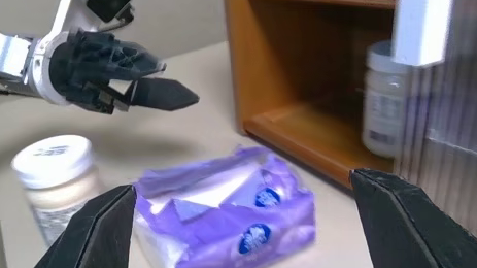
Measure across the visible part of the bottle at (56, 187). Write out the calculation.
True size ≈ 5.1 cm
Edge pixels: (29, 200), (96, 170)
Apparent size = sqrt((96 - 29)^2 + (200 - 170)^2) = 73 px
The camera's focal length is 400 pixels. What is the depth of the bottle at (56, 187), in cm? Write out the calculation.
Depth = focal length * true size / apparent size = 400 * 5.1 / 73 = 27.9 cm
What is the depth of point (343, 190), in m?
0.37
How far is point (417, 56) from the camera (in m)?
0.23
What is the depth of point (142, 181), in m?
0.31
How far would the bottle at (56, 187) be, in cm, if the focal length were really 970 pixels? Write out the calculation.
Depth = focal length * true size / apparent size = 970 * 5.1 / 73 = 67.8 cm
